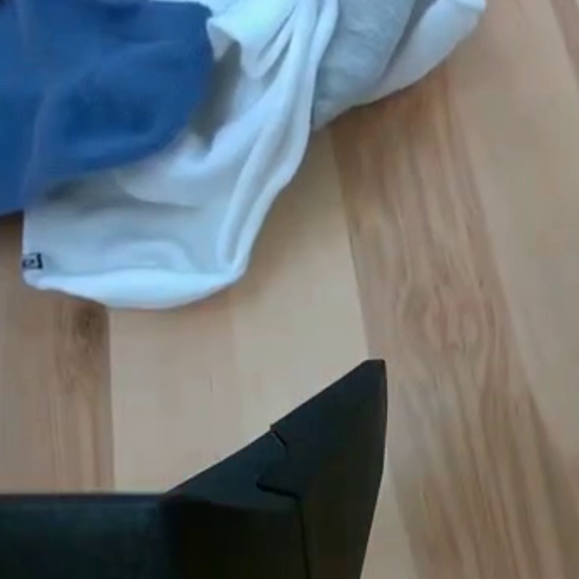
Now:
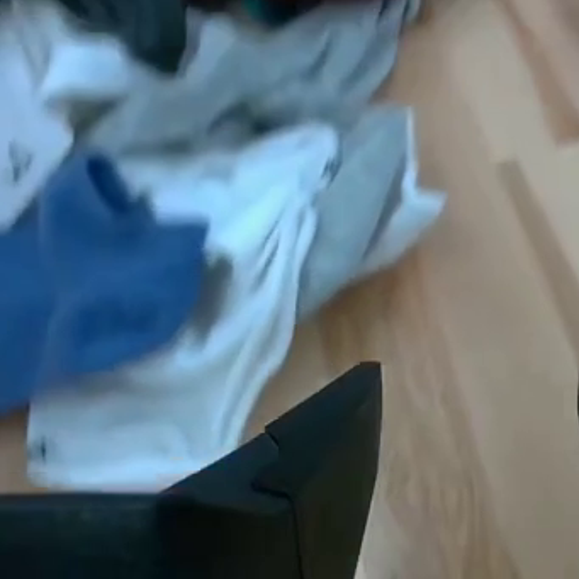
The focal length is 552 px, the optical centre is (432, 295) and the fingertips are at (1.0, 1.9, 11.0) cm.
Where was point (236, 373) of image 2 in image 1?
[244, 183]
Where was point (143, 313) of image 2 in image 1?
[139, 111]
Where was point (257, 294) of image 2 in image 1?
[268, 90]
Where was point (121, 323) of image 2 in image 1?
[115, 121]
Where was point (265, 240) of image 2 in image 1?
[280, 25]
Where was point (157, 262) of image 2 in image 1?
[152, 50]
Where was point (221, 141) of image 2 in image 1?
out of view
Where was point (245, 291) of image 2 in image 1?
[255, 83]
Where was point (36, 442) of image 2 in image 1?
[32, 254]
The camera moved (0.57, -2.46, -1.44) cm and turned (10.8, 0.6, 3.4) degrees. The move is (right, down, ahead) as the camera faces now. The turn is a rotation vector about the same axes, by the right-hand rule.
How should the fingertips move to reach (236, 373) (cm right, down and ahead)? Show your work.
Same point in image 1: (244, 183)
Lens distortion: small
Corrected for the turn = (244, 183) rotated by (-10.8, -0.6, -3.4) degrees = (238, 300)
Parallax in y = 300 − 373 = -73 px
Pixels from centre = 300 − 295 = 5 px
Depth = (focal length × move down − pixels from centre × move ahead) ÷ parallax = (552 × (-2.46) − 5 × (-1.44)) ÷ (-73) = (-1357.92 − (-7.2)) ÷ (-73) = -1350.72 ÷ (-73) = 18.5 cm
Right of the camera = (x − centre x) × depth ÷ focal length = (236 − 432) × 18.5 ÷ 552 = -6.6 cm
Down from the camera = (y − centre y) × depth ÷ focal length = (373 − 295) × 18.5 ÷ 552 = 2.6 cm
Offset = (right, down, depth) − fingertips = (-6.6, 2.6, 18.5) − (1.0, 1.9, 11.0) = (-7.6, 0.7, 7.5) cm
Would closing now pinch that exact spot? no
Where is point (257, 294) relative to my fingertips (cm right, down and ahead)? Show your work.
Same point in image 1: (268, 90)
Lens distortion: small
Corrected for the turn = (268, 90) rotated by (-10.8, -0.6, -3.4) degrees = (261, 211)
Parallax in y = 211 − 294 = -83 px
Pixels from centre = 211 − 295 = -84 px
Depth = (focal length × move down − pixels from centre × move ahead) ÷ parallax = (552 × (-2.46) − (-84) × (-1.44)) ÷ (-83) = (-1357.92 − 120.96) ÷ (-83) = -1478.88 ÷ (-83) = 17.8 cm
Right of the camera = (x − centre x) × depth ÷ focal length = (257 − 432) × 17.8 ÷ 552 = -5.6 cm
Down from the camera = (y − centre y) × depth ÷ focal length = (294 − 295) × 17.8 ÷ 552 = 0.0 cm
Offset = (right, down, depth) − fingertips = (-5.6, 0.0, 17.8) − (1.0, 1.9, 11.0) = (-6.6, -1.9, 6.8) cm
Would closing now pinch that exact spot? no
